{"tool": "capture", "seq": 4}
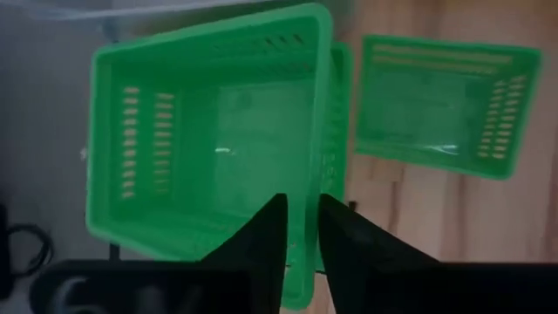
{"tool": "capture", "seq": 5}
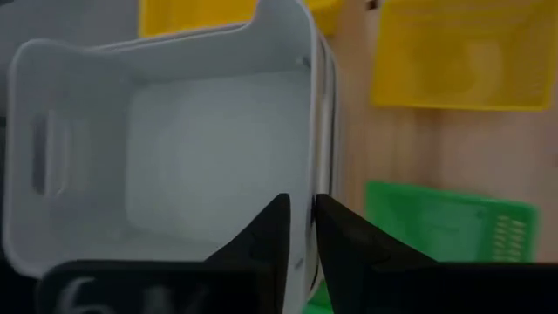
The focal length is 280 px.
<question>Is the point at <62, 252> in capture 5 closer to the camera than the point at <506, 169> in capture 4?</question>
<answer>yes</answer>
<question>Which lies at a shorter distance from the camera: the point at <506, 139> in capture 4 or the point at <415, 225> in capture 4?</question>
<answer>the point at <506, 139> in capture 4</answer>
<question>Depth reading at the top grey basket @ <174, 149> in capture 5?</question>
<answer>about 219 mm</answer>
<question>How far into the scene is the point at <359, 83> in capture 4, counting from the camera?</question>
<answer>about 316 mm</answer>
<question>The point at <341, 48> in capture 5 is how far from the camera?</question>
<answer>about 367 mm</answer>
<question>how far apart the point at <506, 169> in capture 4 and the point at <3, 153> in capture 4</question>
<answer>about 1673 mm</answer>
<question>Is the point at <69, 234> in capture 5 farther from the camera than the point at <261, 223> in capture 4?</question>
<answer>yes</answer>
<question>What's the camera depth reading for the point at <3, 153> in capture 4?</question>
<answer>about 1193 mm</answer>
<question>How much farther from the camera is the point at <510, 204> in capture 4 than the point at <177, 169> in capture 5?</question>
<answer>64 mm</answer>
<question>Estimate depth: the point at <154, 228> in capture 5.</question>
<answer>about 224 mm</answer>
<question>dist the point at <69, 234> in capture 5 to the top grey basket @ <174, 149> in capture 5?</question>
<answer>about 91 mm</answer>
